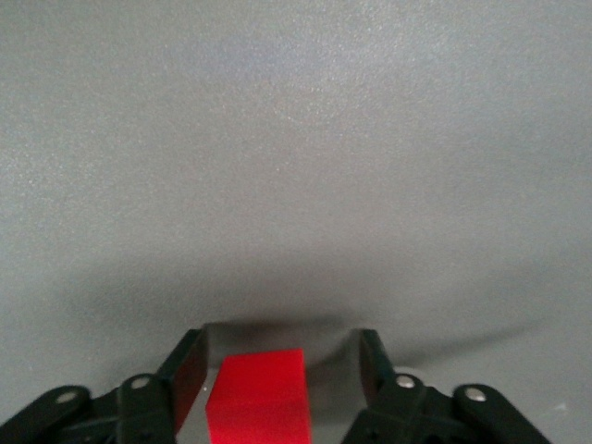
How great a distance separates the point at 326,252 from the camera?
151 mm

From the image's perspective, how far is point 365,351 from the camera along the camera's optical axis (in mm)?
140

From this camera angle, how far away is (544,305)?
0.16 metres

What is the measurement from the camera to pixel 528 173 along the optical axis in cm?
15.0

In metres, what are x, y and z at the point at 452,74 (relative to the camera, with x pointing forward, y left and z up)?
(0.145, -0.063, 0.061)

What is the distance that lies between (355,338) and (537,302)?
83mm

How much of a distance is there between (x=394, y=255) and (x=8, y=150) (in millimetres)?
164

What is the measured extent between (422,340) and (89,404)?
0.421ft

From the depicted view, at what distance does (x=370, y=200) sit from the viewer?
0.15m

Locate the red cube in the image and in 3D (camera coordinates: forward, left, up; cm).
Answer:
(258, 398), at (12.1, 1.4, -5.9)

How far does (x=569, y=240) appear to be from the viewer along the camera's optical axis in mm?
154

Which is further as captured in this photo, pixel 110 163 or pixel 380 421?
pixel 110 163

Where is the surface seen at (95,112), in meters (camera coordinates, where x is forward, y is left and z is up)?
(0.142, 0.081, 0.044)

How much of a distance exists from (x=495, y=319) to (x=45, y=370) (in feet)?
0.65

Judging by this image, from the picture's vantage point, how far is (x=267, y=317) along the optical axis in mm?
154

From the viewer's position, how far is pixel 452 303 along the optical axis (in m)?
0.16

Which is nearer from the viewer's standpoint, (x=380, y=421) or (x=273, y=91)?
(x=380, y=421)

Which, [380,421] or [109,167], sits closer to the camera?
[380,421]
